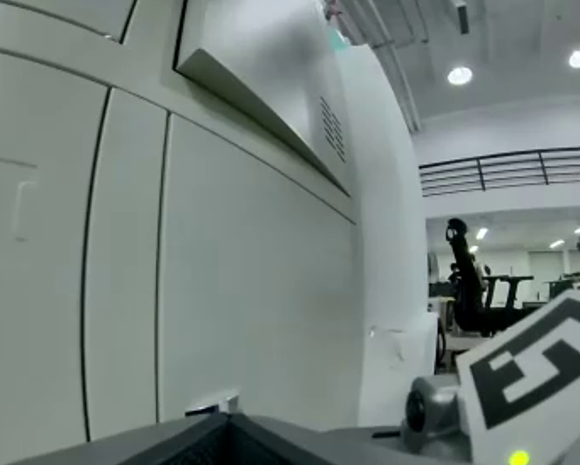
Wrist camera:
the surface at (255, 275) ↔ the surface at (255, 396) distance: 7.8 centimetres.
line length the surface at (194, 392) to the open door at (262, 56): 23.3 centimetres.
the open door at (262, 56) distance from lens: 18.9 centimetres.
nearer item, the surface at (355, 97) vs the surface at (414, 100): The surface at (355, 97).
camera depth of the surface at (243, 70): 15.9 centimetres.
